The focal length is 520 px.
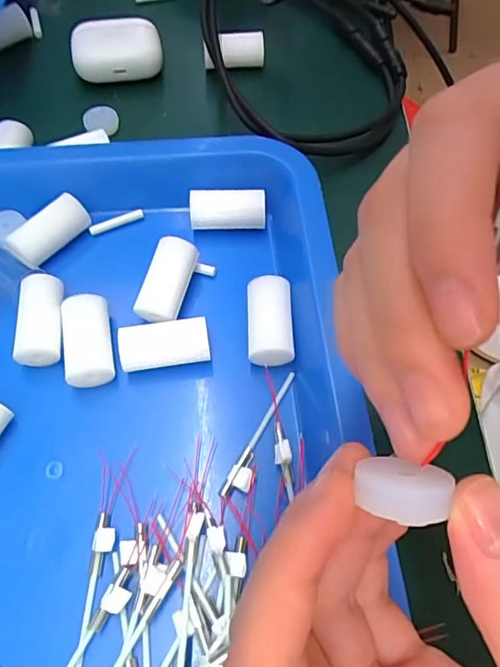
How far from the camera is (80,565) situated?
0.204 metres

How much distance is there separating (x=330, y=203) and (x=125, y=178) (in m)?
0.127

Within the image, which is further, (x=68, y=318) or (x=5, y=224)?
(x=5, y=224)

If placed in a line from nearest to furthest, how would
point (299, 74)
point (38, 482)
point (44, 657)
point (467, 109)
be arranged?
point (467, 109) < point (44, 657) < point (38, 482) < point (299, 74)

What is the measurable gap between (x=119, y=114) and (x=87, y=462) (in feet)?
0.729

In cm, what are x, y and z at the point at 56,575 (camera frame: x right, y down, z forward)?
(-7.6, 9.5, 20.3)

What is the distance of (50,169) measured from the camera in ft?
0.889

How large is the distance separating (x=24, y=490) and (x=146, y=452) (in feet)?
0.173

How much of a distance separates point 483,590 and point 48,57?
1.371 feet

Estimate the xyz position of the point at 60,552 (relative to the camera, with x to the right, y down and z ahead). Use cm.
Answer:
(-7.6, 8.8, 20.7)

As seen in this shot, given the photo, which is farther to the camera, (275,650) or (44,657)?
(44,657)

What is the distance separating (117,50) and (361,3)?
0.622ft

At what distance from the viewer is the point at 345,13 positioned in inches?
15.10

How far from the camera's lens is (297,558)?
0.334 feet

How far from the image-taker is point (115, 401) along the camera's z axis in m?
0.234

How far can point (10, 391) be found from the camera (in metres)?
0.236

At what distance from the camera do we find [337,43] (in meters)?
0.368

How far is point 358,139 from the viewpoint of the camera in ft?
1.020

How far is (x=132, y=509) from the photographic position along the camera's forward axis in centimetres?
21.1

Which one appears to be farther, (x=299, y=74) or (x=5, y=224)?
(x=299, y=74)

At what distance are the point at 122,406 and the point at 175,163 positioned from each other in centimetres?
13.1

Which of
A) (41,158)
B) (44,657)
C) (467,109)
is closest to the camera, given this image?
(467,109)

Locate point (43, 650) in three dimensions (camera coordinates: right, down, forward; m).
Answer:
(-0.076, 0.116, 0.189)
